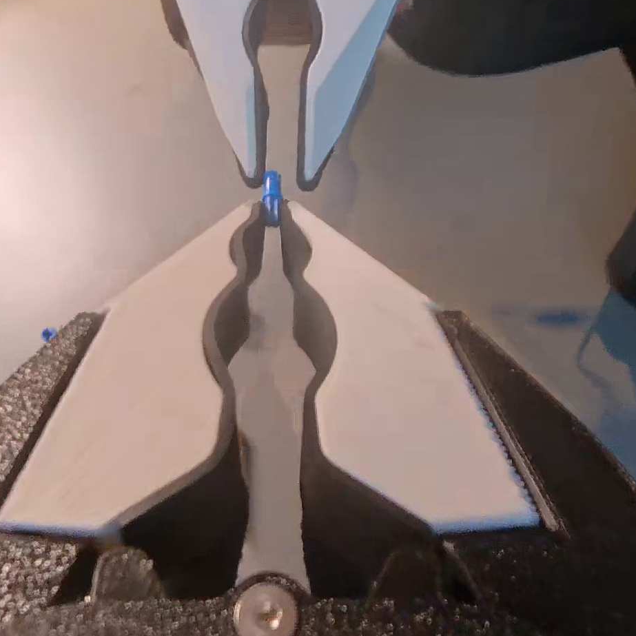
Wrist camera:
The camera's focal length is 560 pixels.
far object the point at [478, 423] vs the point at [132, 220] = the point at [132, 220]
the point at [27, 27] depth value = 28.9cm
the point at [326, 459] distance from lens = 7.4cm
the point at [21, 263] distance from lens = 21.6cm
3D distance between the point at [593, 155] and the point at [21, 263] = 25.3cm
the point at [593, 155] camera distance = 25.4cm
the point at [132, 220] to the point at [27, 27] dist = 16.3cm
